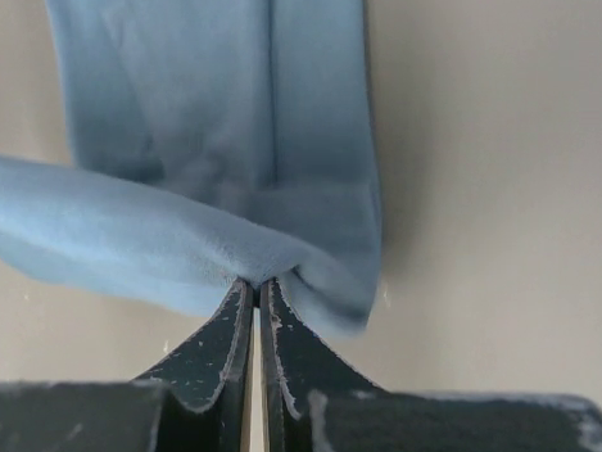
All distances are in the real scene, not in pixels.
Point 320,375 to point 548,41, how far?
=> Just about 220 millimeters.
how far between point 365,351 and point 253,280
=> I'd say 169 millimeters.
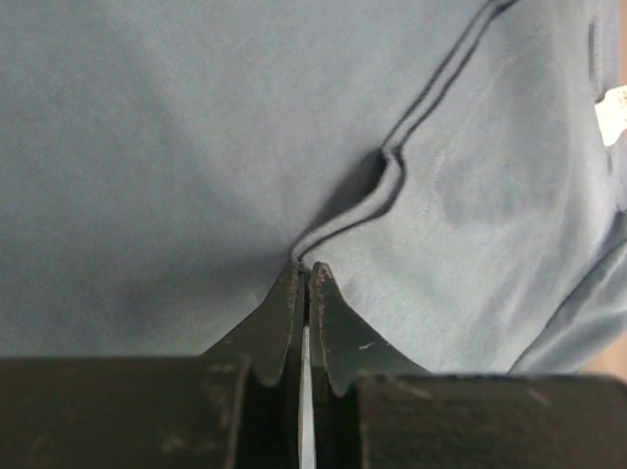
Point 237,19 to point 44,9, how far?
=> Just about 46 millimeters.
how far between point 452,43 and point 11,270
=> I'd say 160 millimeters.
